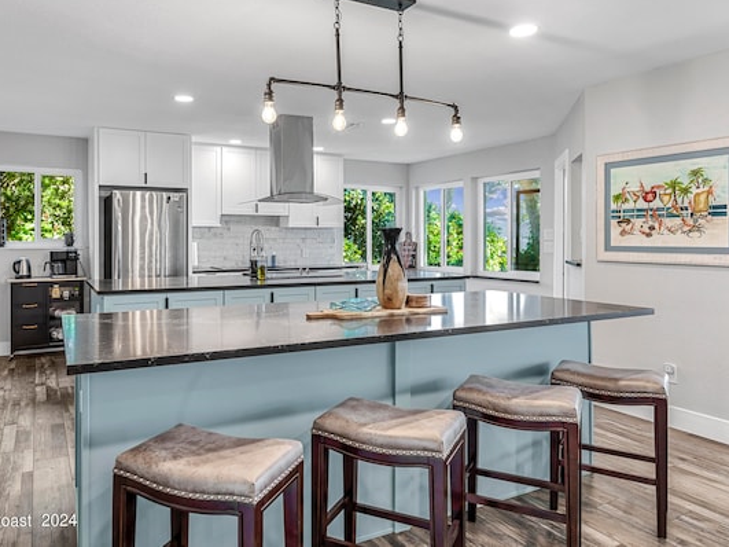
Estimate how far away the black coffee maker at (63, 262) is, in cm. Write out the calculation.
Edges: (48, 262), (78, 262)
True span ≈ 33.2 cm
Apparent span = 78 − 48 = 30 px
Focal length ≈ 560 px
Distance = focal length × true span ÷ apparent span = 560 × 33.2 ÷ 30 = 619.7 cm
